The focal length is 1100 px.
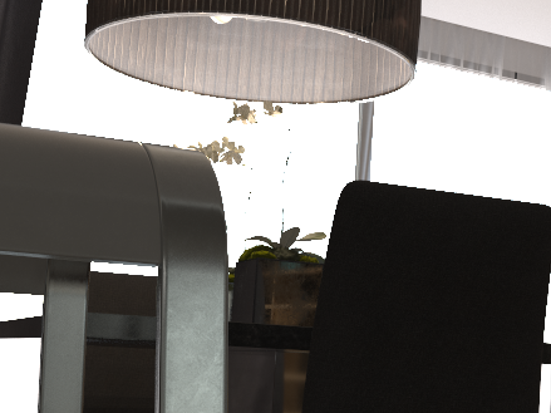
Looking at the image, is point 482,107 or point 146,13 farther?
point 482,107

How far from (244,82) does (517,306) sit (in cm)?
142

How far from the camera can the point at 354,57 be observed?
8.55 feet

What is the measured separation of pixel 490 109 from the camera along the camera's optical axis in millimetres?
6300

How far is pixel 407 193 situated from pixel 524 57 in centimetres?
514

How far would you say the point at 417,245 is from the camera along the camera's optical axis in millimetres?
1608

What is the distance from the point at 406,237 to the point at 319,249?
423cm

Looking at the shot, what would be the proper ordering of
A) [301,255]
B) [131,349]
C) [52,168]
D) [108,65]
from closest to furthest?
[52,168], [301,255], [108,65], [131,349]

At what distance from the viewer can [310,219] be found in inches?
227

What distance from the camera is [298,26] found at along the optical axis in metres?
2.41

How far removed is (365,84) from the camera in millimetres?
2850

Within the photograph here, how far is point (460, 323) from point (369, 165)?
173 inches

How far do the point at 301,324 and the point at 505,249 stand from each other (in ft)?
2.46

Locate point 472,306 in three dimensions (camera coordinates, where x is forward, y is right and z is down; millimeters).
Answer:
(1646, 297, 152)

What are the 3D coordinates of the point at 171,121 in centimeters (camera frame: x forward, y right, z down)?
(553, -50, -42)

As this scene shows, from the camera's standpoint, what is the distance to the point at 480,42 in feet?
20.8

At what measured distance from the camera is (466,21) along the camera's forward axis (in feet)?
18.6

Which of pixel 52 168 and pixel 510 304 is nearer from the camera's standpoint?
pixel 52 168

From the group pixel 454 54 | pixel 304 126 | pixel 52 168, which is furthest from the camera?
pixel 454 54

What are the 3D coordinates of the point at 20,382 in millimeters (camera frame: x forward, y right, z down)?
(5127, -1129, 789)

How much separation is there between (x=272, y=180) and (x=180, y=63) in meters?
2.90

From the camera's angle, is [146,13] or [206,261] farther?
[146,13]

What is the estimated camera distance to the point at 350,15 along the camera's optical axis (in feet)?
7.90
